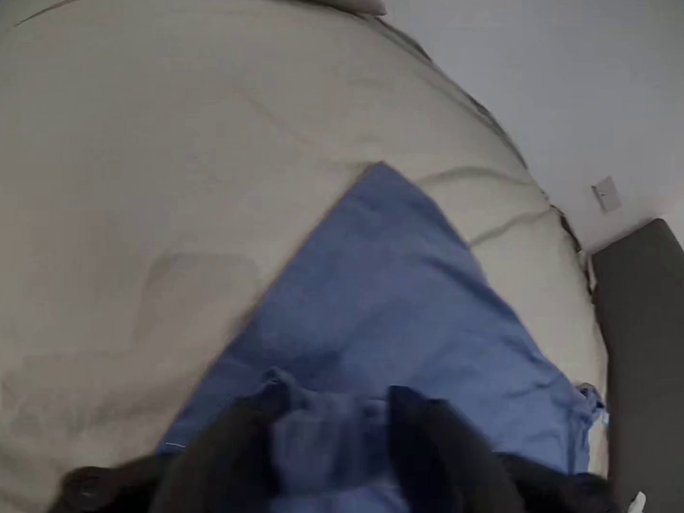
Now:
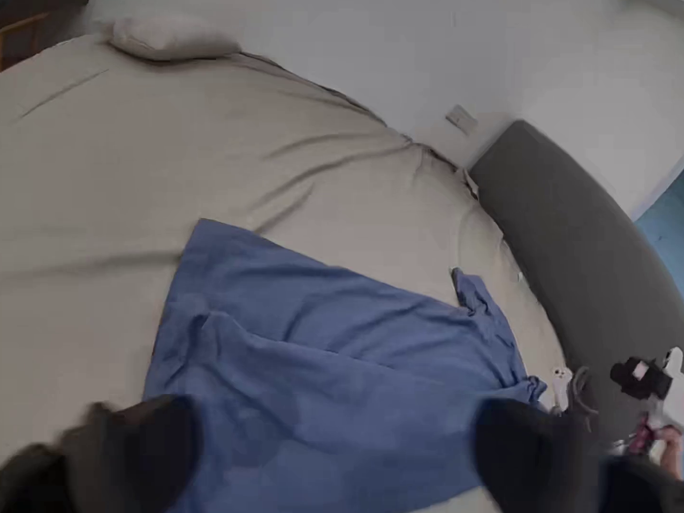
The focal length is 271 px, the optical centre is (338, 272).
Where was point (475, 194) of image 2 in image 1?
[591, 289]
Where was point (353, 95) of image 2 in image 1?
[502, 121]
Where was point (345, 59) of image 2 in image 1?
[505, 74]
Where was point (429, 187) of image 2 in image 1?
[567, 277]
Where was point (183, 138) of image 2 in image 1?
[250, 87]
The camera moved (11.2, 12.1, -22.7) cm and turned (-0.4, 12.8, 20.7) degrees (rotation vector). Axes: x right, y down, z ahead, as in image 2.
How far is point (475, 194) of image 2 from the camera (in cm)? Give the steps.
Same point in image 1: (591, 289)
Lens distortion: too large to triangulate
Depth ≈ 126.8 cm
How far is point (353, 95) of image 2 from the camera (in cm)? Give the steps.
Same point in image 1: (502, 121)
Lens distortion: too large to triangulate
Depth ≈ 109.1 cm
